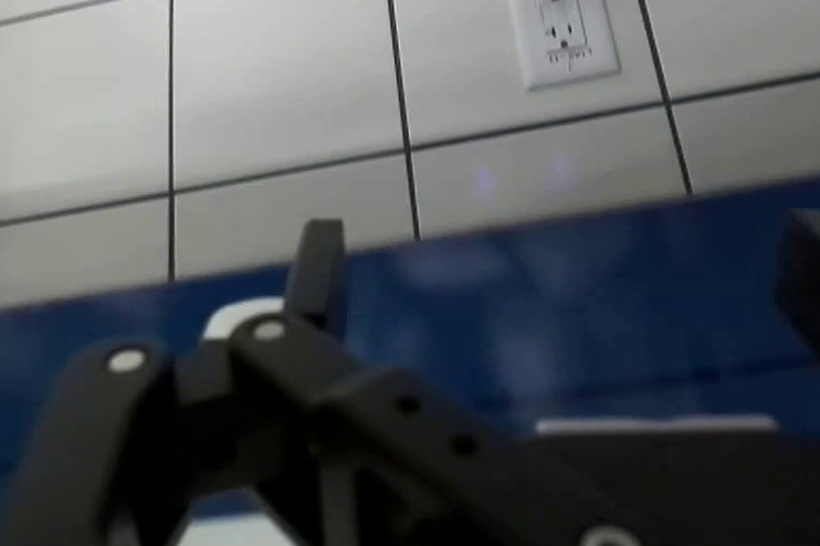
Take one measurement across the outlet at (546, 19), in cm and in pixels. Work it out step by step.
Real size ≈ 7.5 cm
Endpoints: (512, 27), (606, 8)
Size in the image = √((606 - 512)² + (27 - 8)²) = 96 px
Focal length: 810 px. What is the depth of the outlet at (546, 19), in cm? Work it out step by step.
Distance = focal length · real size / size in the image = 810 · 7.5 / 96 = 63.3 cm
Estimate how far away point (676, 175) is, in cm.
59.0
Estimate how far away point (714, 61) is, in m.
0.61
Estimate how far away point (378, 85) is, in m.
0.67
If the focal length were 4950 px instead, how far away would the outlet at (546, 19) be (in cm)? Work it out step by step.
Distance = focal length · real size / size in the image = 4950 · 7.5 / 96 = 386.7 cm
